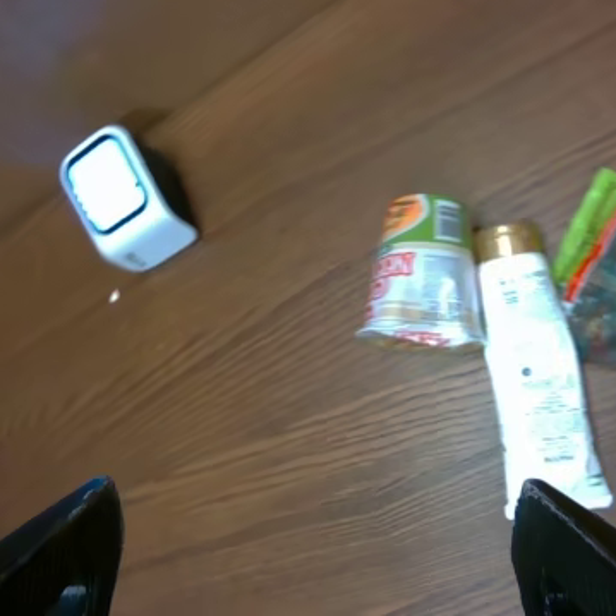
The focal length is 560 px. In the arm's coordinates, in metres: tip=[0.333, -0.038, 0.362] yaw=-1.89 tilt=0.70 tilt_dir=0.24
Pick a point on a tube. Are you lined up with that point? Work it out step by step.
Tube: at (543, 385)
Spot straight below the gripper: (509, 419)
Error right in the picture ≈ 0.024 m
Error up in the picture ≈ 0.024 m
Picture right, in the arm's axes = (cos(yaw), sin(yaw)) = (cos(-1.89), sin(-1.89)) = (-0.314, -0.949)
Picture up, in the arm's axes = (-sin(yaw), cos(yaw)) = (0.949, -0.314)
Move = error right × picture right + error up × picture up = 0.024 × (-0.314, -0.949) + 0.024 × (0.949, -0.314) = (0.015, -0.030) m
New position = tip + move = (0.333, -0.038) + (0.015, -0.030) = (0.348, -0.068) m
Length of the move = √(0.015² + (-0.030)²) = 0.034 m
Lined up (within 0.02 m)? 0.034 ≥ 0.02, so no
